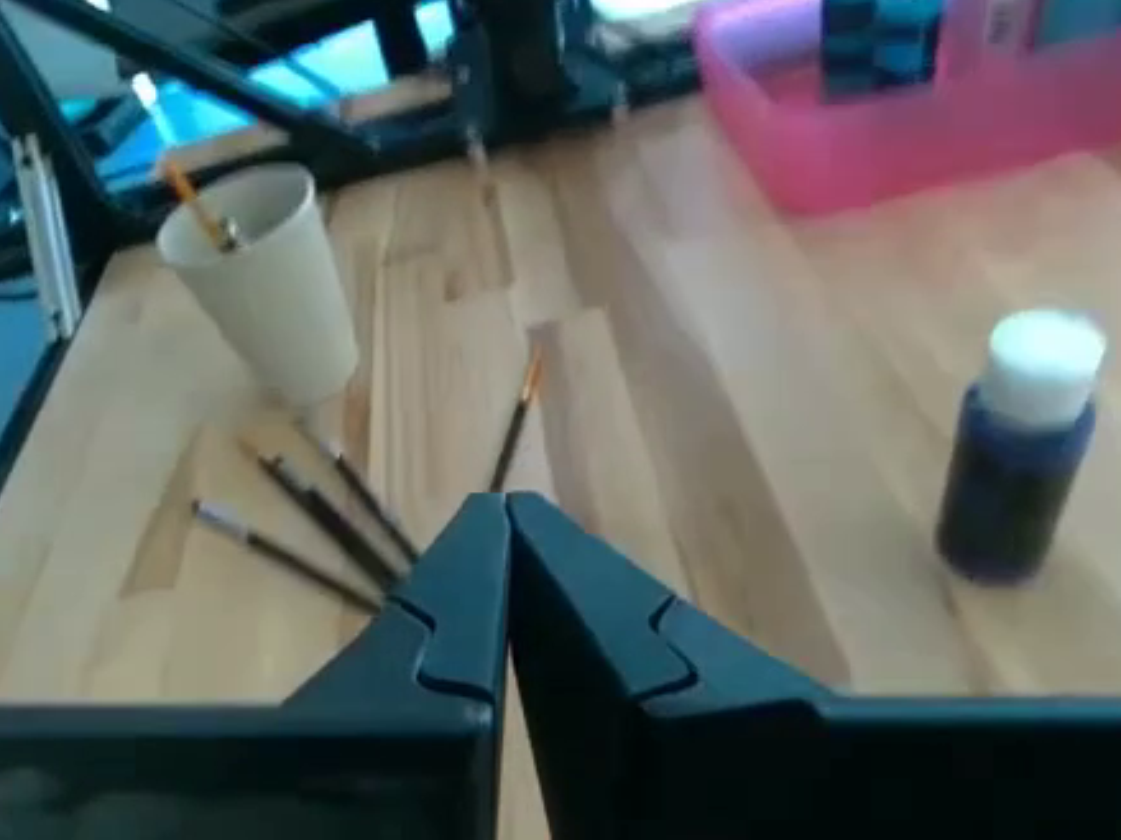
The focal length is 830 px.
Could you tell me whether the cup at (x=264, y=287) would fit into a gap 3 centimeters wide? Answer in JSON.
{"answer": false}

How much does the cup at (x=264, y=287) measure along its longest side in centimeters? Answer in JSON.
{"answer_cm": 12.5}

